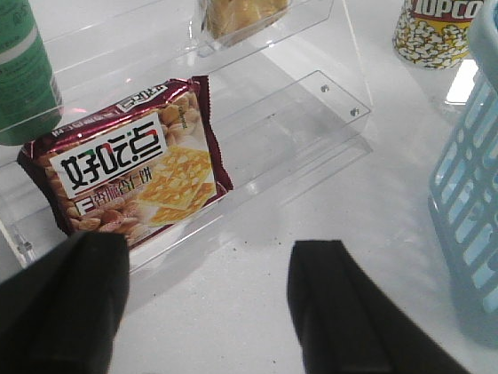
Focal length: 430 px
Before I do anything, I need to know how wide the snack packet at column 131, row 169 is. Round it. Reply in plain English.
From the image, the width of the snack packet at column 131, row 169 is estimated at 14 centimetres.
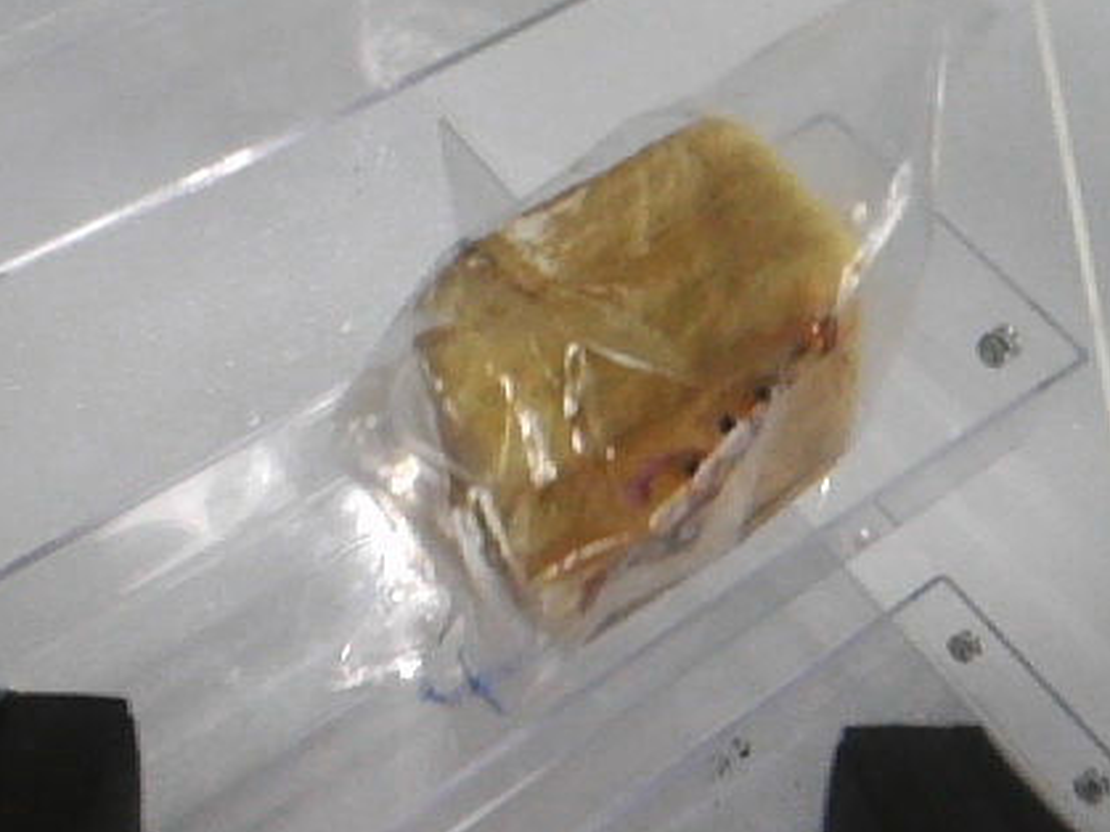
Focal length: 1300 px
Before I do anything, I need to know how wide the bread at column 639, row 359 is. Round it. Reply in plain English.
From the image, the width of the bread at column 639, row 359 is estimated at 8 centimetres.
